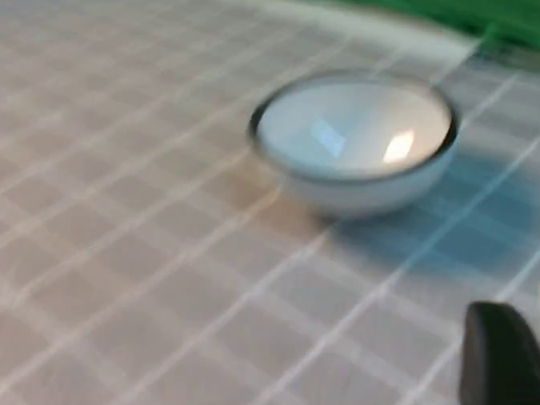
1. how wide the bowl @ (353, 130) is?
103 mm.
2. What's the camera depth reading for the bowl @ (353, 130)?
418 mm.
